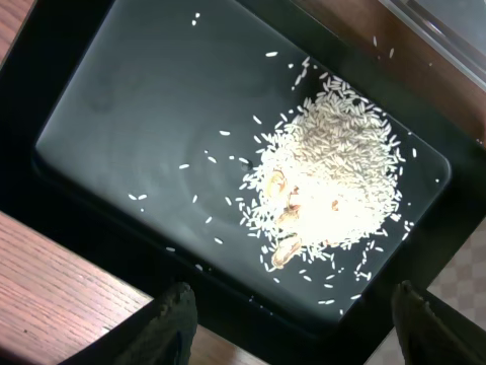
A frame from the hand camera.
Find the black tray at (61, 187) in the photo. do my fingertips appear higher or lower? Lower
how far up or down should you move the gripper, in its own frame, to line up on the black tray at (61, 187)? Down 2.8 cm
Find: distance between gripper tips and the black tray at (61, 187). Approx. 20.3 cm
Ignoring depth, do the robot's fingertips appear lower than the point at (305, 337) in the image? No
